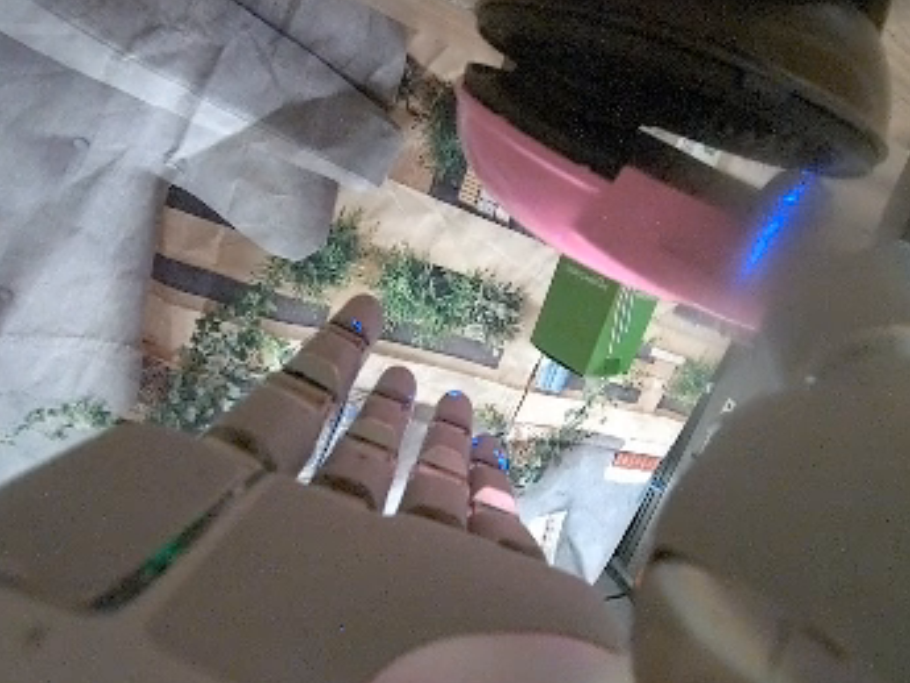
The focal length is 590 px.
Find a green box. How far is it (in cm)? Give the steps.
Position in the image: (592, 323)
Endpoints: (543, 302), (639, 346)
Size in pixels = sqrt((639 - 543)^2 + (346 - 302)^2) = 106 px
Real size: about 8.6 cm
Distance = focal length * real size / size in pixels = 590 * 8.6 / 106 = 47.9 cm
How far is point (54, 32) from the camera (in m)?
0.512
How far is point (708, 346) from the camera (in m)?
1.151
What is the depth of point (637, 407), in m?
1.130
